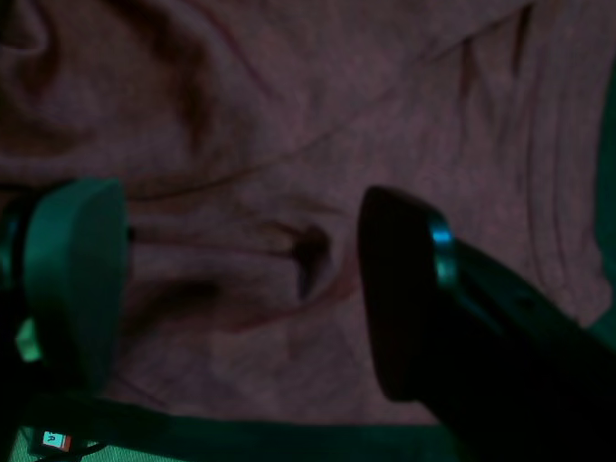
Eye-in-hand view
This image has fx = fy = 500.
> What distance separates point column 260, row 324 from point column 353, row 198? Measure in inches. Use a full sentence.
The direct distance between point column 260, row 324 and point column 353, row 198 works out to 2 inches.
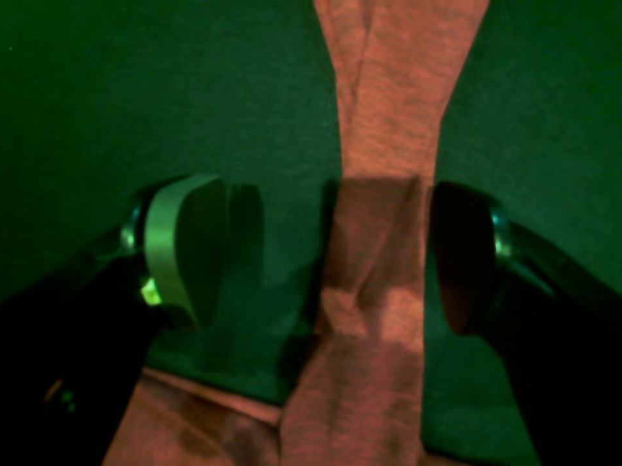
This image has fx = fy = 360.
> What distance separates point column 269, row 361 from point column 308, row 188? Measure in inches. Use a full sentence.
The direct distance between point column 269, row 361 and point column 308, row 188 works out to 3 inches.
